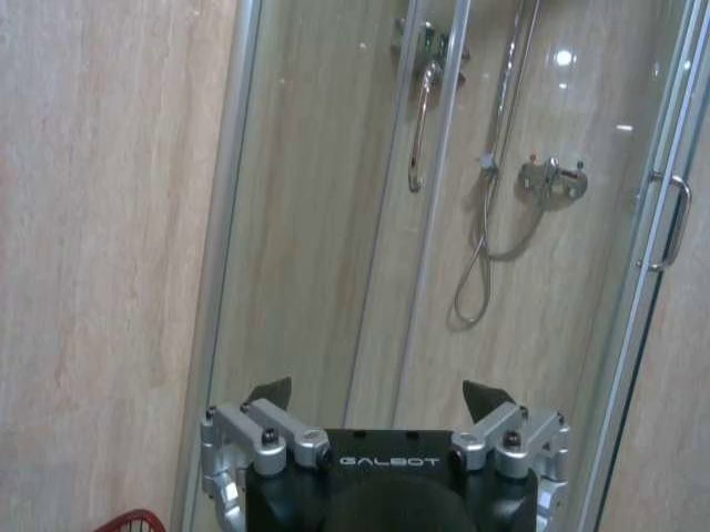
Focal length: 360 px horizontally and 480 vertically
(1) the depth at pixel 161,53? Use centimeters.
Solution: About 60.9 cm
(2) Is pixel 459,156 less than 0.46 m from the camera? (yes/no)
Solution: No
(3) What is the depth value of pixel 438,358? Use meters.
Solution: About 1.214 m
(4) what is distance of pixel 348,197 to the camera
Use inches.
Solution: About 25.0 in
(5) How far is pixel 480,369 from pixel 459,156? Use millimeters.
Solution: About 498 mm
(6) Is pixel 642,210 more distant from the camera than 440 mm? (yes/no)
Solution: Yes
